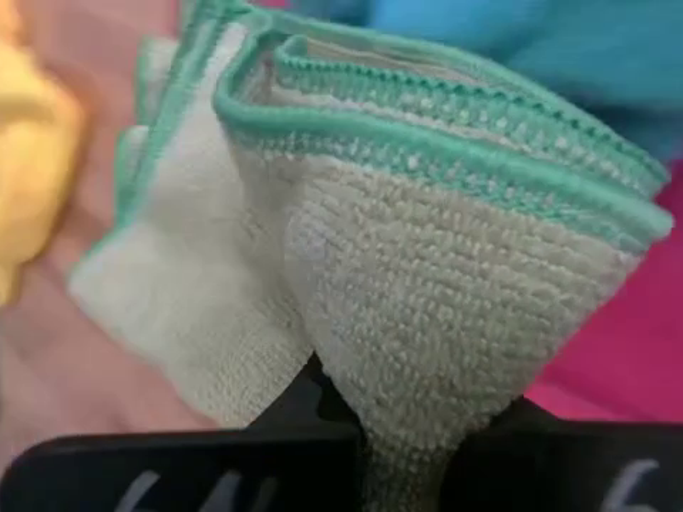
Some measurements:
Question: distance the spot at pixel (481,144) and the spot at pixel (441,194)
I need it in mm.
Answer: About 8 millimeters.

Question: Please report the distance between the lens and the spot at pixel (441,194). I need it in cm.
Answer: About 6.3 centimeters.

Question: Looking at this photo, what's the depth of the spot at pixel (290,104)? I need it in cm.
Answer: About 7.2 centimeters.

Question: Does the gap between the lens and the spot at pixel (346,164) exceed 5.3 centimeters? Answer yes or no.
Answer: Yes.

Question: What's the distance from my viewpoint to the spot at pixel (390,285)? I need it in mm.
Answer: About 66 millimeters.

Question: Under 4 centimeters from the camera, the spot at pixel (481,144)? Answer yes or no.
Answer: No.

